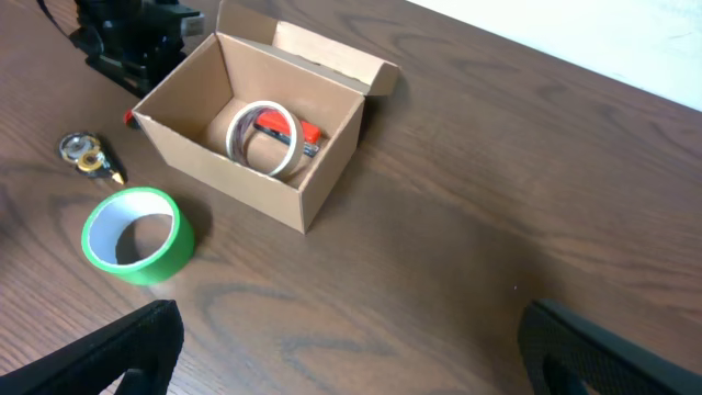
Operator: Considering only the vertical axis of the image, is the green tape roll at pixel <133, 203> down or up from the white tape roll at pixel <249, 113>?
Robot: down
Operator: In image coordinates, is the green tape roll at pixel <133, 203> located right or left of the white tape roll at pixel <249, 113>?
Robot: left
